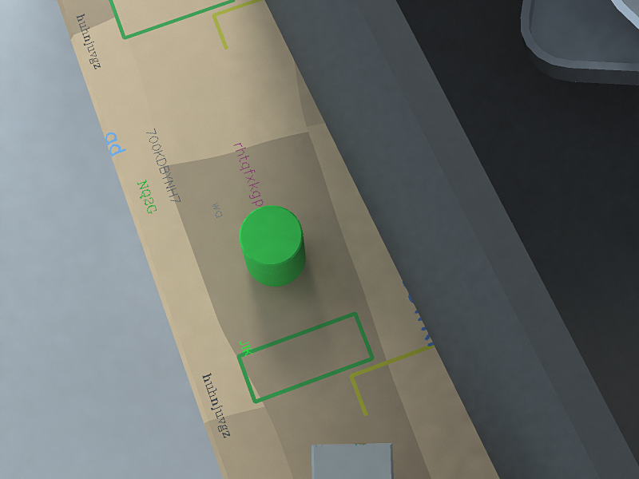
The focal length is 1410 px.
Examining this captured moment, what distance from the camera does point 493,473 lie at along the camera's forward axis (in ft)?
1.772

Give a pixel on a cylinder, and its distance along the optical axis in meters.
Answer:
(272, 245), 0.534 meters

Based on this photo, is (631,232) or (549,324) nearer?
(549,324)

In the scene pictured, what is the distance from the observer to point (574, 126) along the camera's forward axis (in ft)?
1.889

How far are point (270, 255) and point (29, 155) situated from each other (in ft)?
2.847

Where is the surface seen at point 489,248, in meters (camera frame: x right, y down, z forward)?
(0.047, 0.003, 0.389)

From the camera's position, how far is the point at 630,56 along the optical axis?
532 millimetres

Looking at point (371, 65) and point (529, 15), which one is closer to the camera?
point (371, 65)

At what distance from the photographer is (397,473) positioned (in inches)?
21.30

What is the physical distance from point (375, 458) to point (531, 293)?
0.095 m

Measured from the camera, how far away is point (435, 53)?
0.587 metres

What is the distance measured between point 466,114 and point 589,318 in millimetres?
98

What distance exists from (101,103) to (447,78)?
144mm

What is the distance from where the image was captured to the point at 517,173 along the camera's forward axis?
571 mm

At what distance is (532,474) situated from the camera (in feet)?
1.531

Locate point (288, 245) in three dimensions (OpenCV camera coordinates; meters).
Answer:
(-0.012, 0.002, 0.534)

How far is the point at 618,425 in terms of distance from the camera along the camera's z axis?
1.775 ft

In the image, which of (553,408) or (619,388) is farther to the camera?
(619,388)
